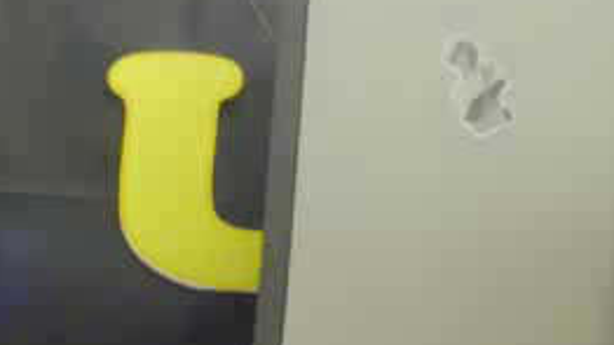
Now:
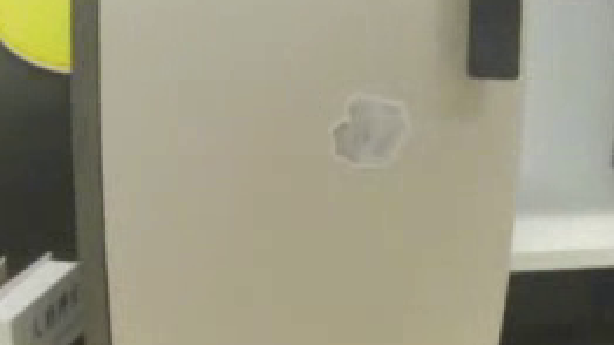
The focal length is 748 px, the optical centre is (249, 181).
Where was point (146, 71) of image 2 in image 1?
[322, 342]
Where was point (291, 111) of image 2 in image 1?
out of view
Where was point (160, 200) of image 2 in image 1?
out of view
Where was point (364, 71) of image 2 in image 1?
out of view
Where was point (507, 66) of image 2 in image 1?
out of view
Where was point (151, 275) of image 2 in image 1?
out of view
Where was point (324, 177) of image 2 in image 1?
out of view
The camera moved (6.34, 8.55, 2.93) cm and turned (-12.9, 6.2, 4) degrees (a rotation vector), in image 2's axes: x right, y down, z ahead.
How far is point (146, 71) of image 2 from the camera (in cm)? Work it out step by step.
In image 1: (322, 342)
Lens distortion: too large to triangulate
Depth by eye ≈ 42.7 cm
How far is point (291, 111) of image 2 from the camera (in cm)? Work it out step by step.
In image 1: out of view, so can't triangulate
Depth by eye ≈ 44.1 cm
